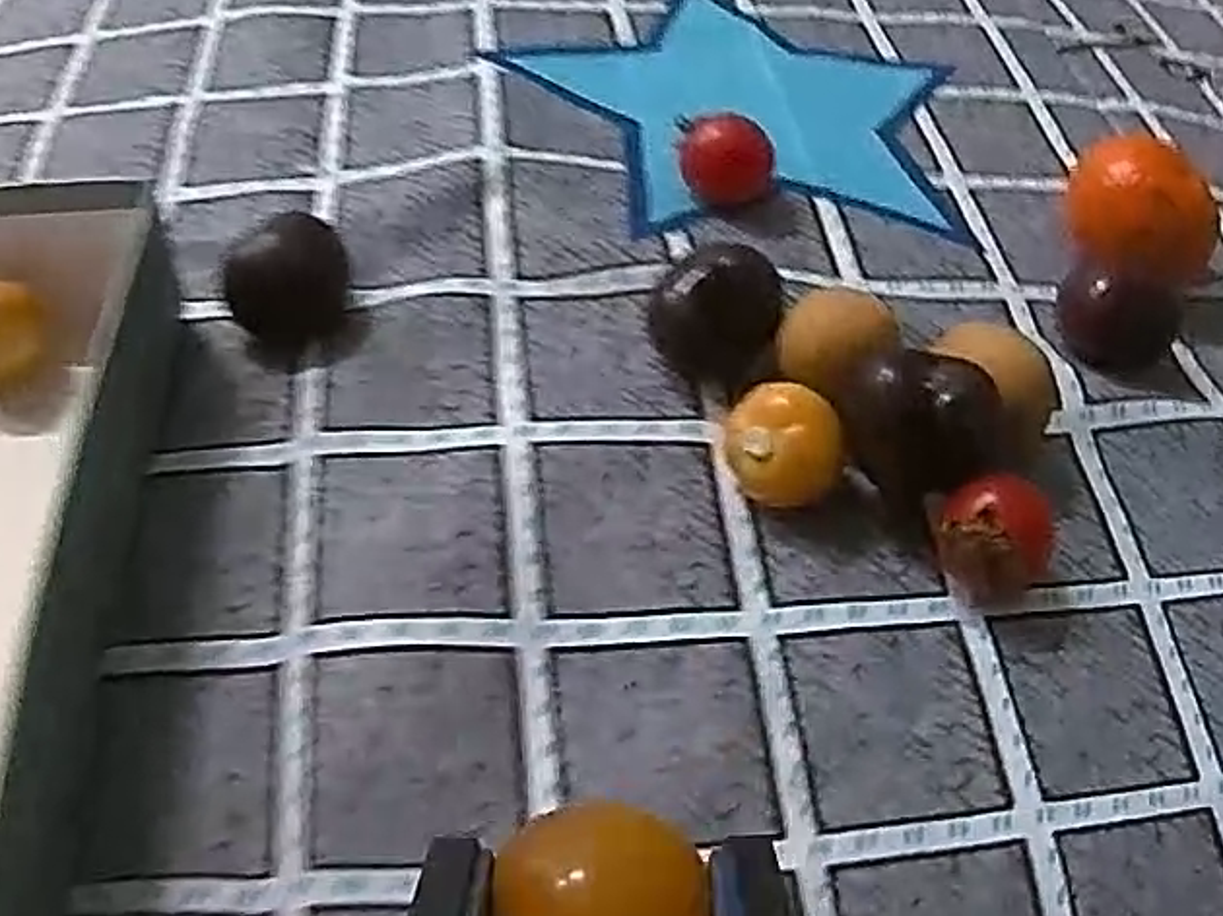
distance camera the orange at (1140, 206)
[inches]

10 inches.

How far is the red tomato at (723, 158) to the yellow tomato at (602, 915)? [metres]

0.20 metres.

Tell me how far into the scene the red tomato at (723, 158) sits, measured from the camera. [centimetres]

26 centimetres.

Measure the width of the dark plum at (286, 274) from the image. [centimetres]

3 centimetres.

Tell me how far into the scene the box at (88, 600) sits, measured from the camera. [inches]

7 inches.

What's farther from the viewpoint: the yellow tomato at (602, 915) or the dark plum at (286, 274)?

The dark plum.

